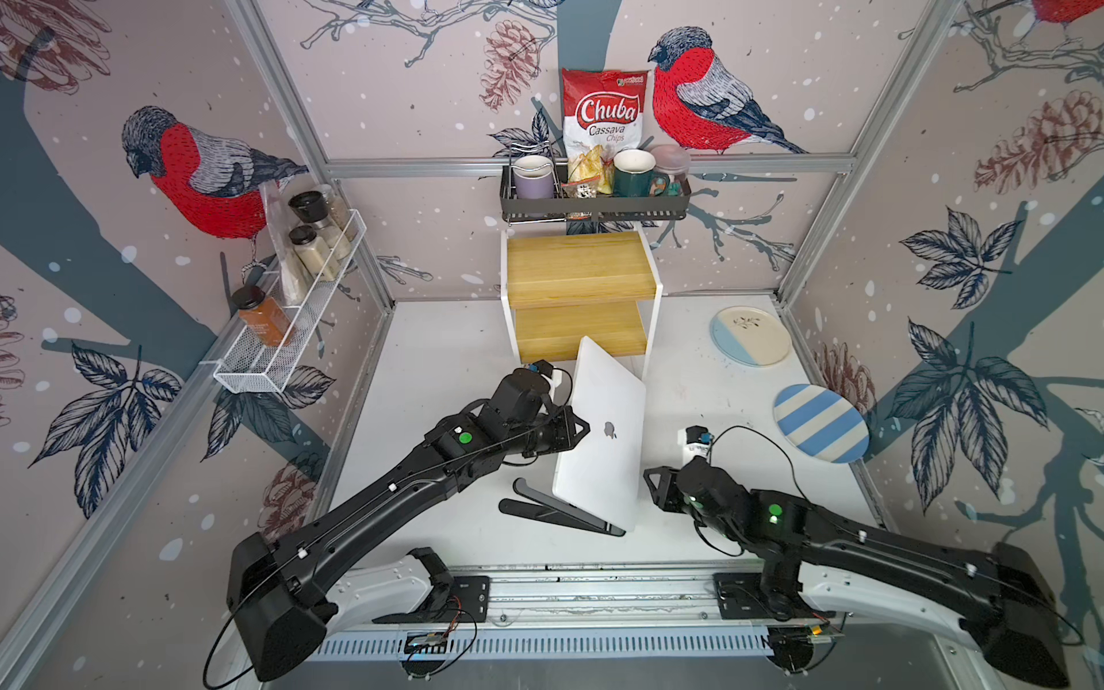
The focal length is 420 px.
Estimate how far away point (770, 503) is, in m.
0.573
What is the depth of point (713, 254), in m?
1.219
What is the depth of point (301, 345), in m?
0.722
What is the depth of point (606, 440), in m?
0.761
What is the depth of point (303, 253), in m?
0.770
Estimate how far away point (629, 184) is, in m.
0.835
